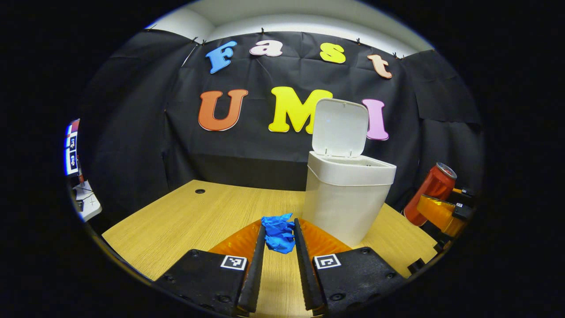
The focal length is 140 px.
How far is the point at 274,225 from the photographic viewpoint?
13.5 centimetres

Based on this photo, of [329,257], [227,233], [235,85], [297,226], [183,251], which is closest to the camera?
[329,257]

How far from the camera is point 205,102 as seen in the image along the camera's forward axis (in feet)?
2.13

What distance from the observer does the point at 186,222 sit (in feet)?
1.14

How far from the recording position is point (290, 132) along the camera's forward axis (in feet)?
2.32

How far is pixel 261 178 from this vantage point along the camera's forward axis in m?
0.72

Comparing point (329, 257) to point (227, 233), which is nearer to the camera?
point (329, 257)

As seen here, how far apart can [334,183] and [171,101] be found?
3.252 feet

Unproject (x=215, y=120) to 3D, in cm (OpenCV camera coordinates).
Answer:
(-35.1, -26.2, 67.1)

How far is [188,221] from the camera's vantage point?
35.3cm

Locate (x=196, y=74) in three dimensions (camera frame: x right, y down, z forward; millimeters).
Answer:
(-537, -643, 607)

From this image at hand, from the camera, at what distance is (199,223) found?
0.36m

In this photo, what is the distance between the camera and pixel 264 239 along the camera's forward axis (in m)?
0.11

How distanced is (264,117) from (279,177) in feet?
1.18

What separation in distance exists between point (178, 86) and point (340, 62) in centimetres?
106.8

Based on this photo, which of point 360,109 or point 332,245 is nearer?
point 332,245

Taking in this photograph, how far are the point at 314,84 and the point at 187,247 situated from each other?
0.97 meters
